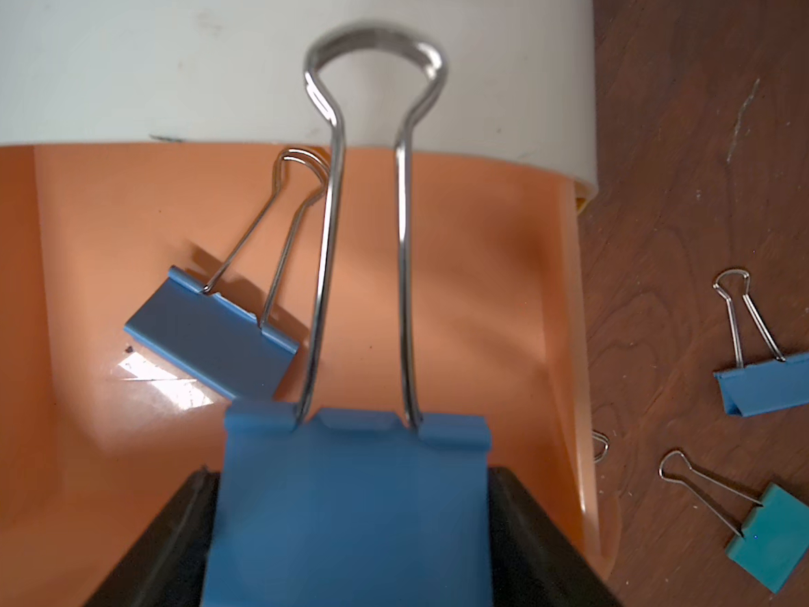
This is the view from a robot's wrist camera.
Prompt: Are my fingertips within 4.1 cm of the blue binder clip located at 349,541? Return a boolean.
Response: True

